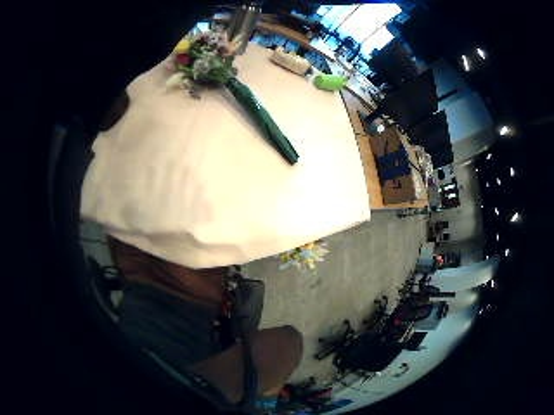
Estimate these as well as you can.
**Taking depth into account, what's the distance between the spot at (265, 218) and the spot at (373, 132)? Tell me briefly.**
About 0.721 m apart.

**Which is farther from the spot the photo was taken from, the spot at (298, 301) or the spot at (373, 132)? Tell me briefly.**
The spot at (298, 301) is the more distant one.

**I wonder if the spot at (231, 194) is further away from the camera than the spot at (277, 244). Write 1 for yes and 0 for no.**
0

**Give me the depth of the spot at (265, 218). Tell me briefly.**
0.279 m from the camera.

